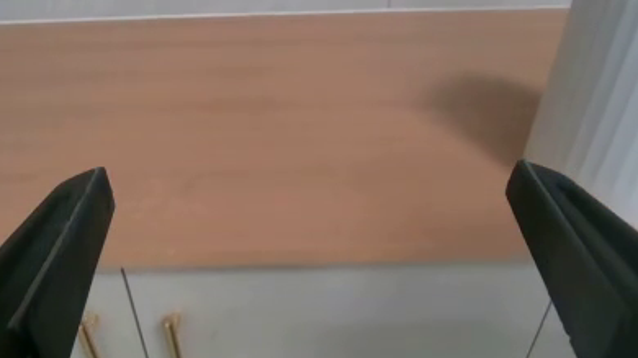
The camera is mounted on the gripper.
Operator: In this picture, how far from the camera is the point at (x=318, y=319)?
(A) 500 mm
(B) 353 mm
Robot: (A)
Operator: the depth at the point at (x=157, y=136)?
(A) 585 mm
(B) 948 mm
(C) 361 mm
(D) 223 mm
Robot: (A)
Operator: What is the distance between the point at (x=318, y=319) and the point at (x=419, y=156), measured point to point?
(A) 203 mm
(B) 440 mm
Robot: (A)
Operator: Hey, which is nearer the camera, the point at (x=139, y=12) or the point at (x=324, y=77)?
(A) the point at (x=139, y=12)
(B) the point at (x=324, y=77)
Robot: (B)
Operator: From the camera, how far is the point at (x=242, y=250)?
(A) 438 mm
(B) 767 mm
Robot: (A)
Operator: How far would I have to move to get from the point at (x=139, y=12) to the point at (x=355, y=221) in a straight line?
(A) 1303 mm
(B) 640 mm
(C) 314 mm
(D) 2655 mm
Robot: (B)
